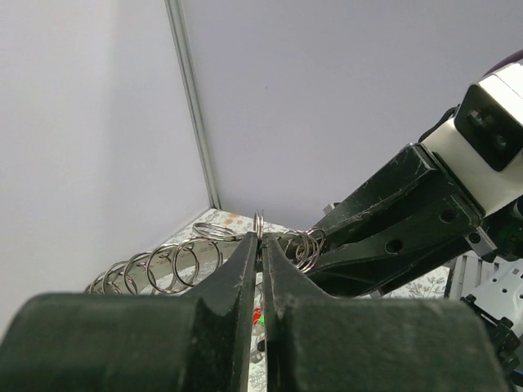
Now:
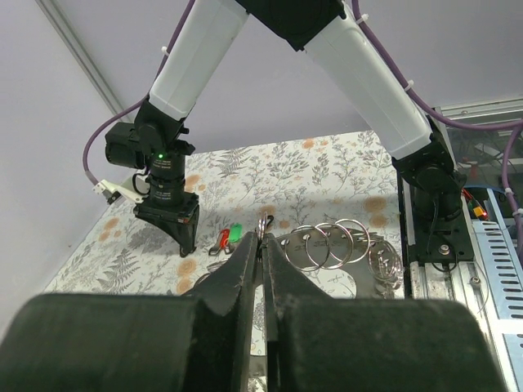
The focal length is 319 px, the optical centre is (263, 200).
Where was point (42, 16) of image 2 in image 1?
[179, 77]
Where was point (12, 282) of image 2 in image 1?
[70, 282]
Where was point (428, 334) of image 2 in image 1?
on the gripper
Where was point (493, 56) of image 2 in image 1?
out of view
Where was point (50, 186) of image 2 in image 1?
[129, 210]
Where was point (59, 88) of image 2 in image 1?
[168, 133]
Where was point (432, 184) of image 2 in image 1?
moved
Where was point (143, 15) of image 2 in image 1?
[256, 99]
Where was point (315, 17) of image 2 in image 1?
moved
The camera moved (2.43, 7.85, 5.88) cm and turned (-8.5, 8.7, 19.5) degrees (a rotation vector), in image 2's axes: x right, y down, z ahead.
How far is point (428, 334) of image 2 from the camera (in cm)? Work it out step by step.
Same point in image 1: it moves with the camera, so can't triangulate
Depth by eye ≈ 3.2 cm
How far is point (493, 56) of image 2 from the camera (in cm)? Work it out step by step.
Same point in image 1: out of view, so can't triangulate
Depth by eye ≈ 60.9 cm
